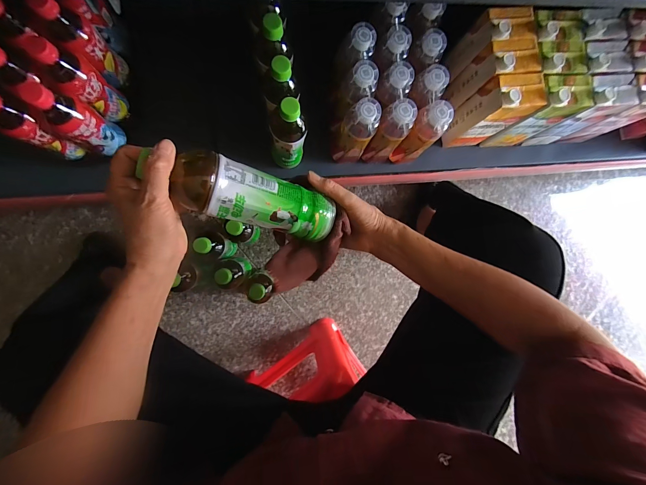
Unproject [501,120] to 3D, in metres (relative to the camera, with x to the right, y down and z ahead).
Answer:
(0.373, -0.256, 0.592)

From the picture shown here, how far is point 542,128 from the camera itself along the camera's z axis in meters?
0.65

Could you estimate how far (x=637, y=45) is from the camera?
0.58m

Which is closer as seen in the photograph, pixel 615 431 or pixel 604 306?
pixel 615 431

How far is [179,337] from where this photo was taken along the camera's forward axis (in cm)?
77.5

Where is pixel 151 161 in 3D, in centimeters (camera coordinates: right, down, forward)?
(-15.0, -7.1, 24.7)

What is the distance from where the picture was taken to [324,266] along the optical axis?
1.225ft

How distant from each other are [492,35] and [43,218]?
1153 mm

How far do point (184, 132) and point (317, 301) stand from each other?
53.1cm

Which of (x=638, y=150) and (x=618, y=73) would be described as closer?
(x=618, y=73)

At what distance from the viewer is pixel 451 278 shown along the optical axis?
331 millimetres

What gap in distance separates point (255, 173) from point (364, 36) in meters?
0.39

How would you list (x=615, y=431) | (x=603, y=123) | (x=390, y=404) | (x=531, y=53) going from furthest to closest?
(x=603, y=123) > (x=531, y=53) > (x=390, y=404) > (x=615, y=431)

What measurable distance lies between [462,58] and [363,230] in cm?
53.0

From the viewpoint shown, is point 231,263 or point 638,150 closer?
point 231,263

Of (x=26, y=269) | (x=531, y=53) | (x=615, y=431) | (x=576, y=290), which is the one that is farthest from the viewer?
(x=576, y=290)

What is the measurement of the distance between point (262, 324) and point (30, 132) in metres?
0.60

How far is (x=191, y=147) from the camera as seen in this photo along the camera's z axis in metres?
0.63

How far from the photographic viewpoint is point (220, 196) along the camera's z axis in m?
0.28

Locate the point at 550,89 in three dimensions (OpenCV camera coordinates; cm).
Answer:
(43.8, -29.4, 54.6)

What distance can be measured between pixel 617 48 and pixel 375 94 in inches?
19.66

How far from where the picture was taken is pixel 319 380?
545 millimetres

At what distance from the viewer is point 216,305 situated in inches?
30.34
